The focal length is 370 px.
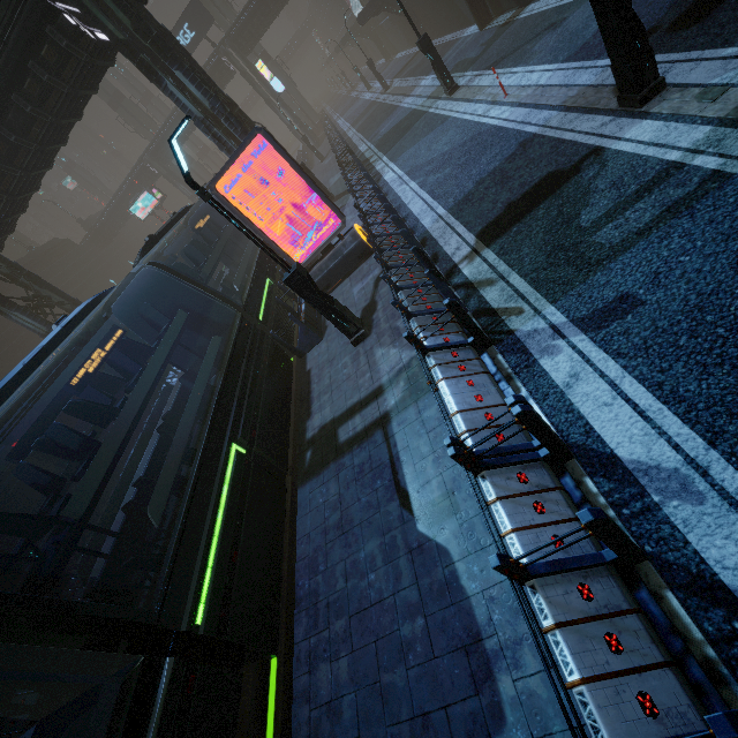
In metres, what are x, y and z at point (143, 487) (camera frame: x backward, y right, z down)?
(-7.75, -4.73, 2.48)

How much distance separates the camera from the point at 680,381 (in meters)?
4.12

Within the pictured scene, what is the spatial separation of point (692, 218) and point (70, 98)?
64.7ft

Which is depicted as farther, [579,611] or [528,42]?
[528,42]

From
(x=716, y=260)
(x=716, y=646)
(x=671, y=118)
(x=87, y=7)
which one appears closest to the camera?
(x=716, y=646)

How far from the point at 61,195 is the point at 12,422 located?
71.5 meters

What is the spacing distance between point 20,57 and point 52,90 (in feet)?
3.73

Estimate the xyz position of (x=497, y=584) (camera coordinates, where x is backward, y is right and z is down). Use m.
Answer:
(-4.24, 1.48, 2.47)

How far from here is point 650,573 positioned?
338 cm

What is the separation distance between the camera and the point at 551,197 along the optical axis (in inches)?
297

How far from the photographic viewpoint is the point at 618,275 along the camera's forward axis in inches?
214

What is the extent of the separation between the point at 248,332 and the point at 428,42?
1475 cm

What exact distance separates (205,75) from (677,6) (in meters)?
16.3

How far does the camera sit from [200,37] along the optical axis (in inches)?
1283

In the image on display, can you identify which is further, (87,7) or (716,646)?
(87,7)

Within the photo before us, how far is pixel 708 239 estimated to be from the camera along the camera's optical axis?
4812mm

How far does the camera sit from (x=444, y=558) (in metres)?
4.84

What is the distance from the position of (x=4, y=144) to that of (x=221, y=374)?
46.8 feet

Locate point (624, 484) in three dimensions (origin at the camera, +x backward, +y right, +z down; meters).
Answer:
(-3.94, 2.73, 1.24)

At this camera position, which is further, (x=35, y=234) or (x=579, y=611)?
(x=35, y=234)

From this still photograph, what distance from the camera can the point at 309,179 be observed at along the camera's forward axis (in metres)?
11.1

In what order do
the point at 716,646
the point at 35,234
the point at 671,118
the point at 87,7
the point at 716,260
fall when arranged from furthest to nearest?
the point at 35,234, the point at 87,7, the point at 671,118, the point at 716,260, the point at 716,646

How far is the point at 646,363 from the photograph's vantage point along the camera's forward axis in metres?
4.47
